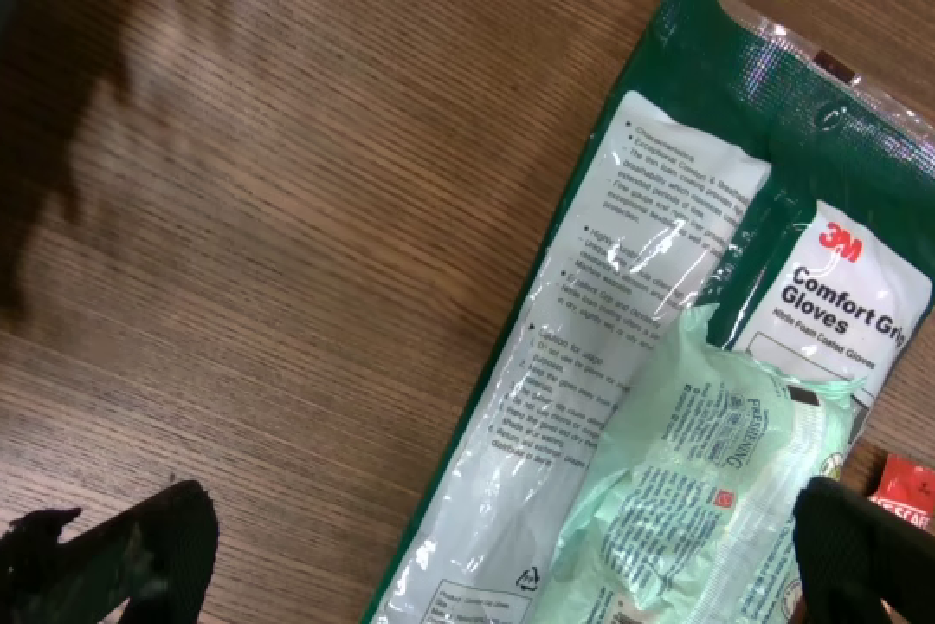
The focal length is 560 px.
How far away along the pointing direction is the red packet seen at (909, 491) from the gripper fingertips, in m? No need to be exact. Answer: 0.08m
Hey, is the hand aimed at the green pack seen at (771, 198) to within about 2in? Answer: no
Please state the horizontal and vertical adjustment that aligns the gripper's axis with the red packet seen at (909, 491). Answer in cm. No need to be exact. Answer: right: 14cm, down: 7cm
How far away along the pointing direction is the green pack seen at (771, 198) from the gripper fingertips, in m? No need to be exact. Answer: 0.10m
